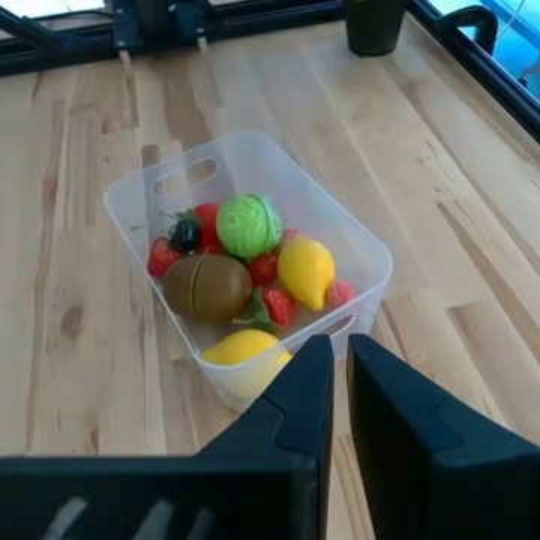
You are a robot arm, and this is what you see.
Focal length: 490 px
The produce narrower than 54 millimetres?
no
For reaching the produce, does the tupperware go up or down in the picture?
down
